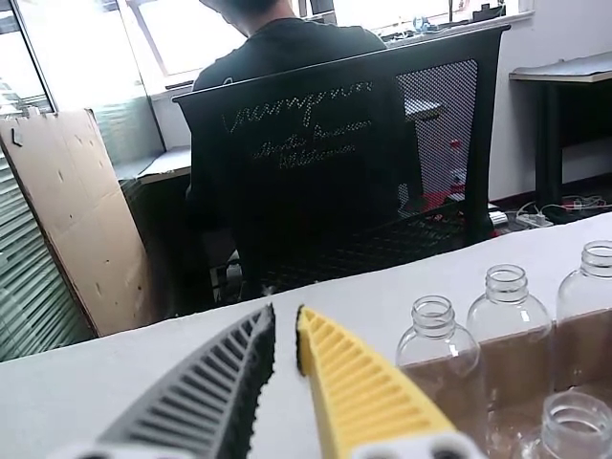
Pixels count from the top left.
From the camera's viewpoint, is pixel x=262, y=90 closer in than pixel x=182, y=344? Yes or no? Answer: No.
How far back from pixel x=579, y=241 is pixel x=512, y=118 along the optical axis, in centimeters? Tell me briefly. Answer: Close to 146.0cm.
I want the one farther from the camera, pixel x=7, y=48 or pixel x=341, y=291. Tell me briefly. Answer: Pixel x=7, y=48 is further.
How far back from the lens is pixel x=455, y=96, in centimeters? Tell me briefly. Answer: Looks like 61.9cm.
